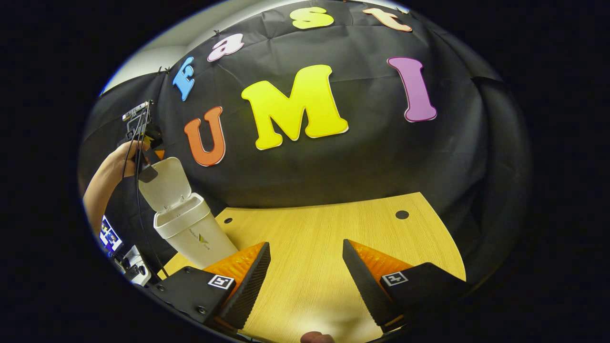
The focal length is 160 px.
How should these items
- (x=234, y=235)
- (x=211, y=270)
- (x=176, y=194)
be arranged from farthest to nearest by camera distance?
(x=234, y=235) → (x=176, y=194) → (x=211, y=270)

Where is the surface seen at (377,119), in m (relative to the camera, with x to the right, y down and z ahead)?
(0.236, -0.209, 0.430)

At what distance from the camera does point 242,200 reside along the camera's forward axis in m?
0.739

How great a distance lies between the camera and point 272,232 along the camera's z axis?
0.558m

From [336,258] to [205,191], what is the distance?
0.747m

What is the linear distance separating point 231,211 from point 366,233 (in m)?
0.700

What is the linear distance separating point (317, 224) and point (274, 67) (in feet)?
2.283

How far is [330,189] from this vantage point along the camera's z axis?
0.612 metres

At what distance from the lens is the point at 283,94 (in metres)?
0.449

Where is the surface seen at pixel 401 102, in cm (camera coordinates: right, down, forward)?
(32.4, -28.2, 38.1)

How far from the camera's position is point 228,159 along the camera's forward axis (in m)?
0.608

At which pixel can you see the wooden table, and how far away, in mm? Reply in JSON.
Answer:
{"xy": [333, 224], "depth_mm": 541}

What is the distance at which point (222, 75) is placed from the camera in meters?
0.455

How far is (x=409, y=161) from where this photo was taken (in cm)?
48.3

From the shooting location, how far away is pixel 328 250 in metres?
0.422

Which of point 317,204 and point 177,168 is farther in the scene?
point 317,204

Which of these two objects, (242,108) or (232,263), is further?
(242,108)

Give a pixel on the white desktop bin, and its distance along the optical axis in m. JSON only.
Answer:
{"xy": [190, 233], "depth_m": 0.297}

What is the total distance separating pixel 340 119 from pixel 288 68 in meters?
0.284
